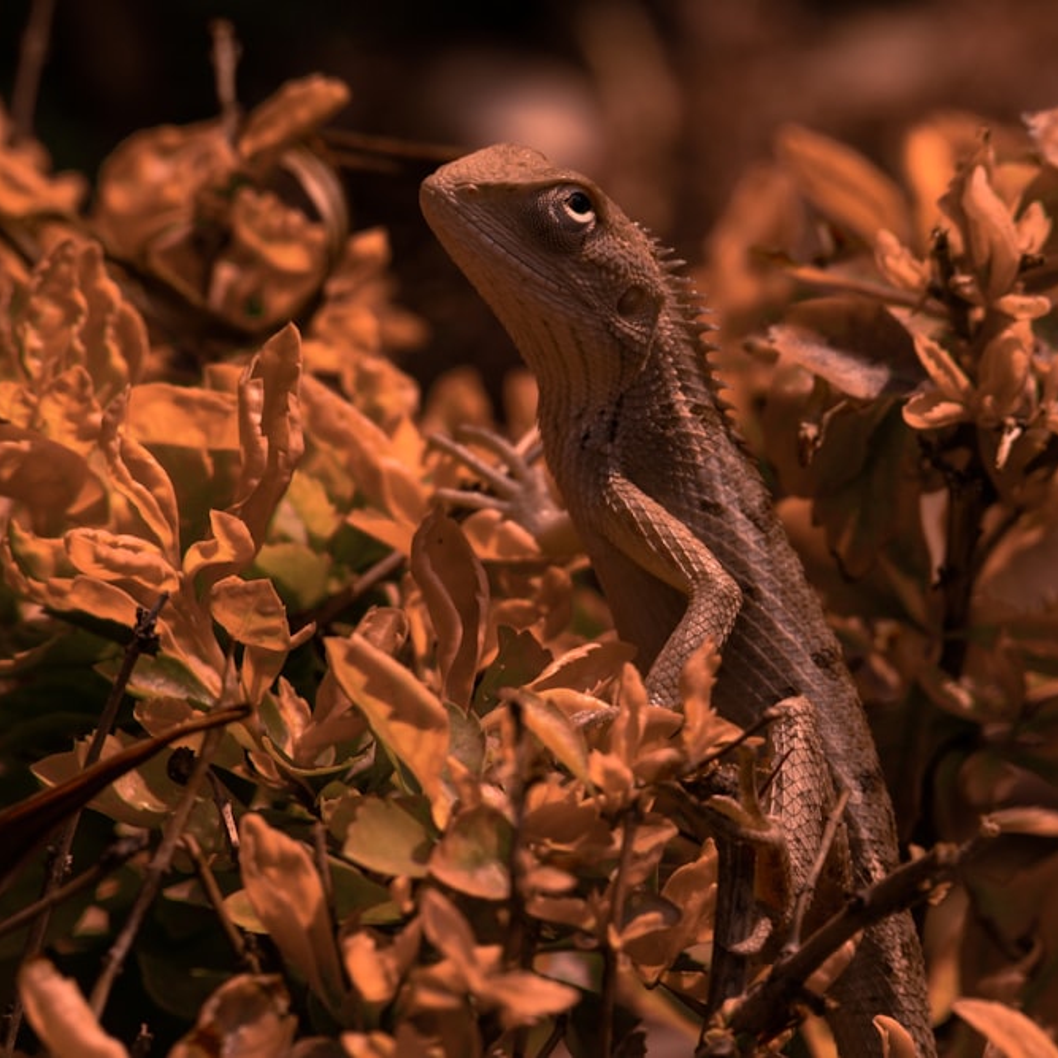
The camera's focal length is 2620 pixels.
For point (911, 808) and the dry leaf @ (292, 904), whose distance to the camera is larger?
Point (911, 808)
Give the depth of the leaf @ (268, 430) relative to the camera. (Unit: centimeters) Roughly is fine.
~26 cm
What is the depth value of point (632, 417), in centimeters? Roughly is fine.
~32 cm
Using depth, how far is the leaf @ (268, 430) from the dry leaf @ (292, 904), in centimeters? Roughly is fine.
~5 cm
From where this photo was taken, how far away is point (836, 419), in centimeters? Roughly is fine.
~30 cm
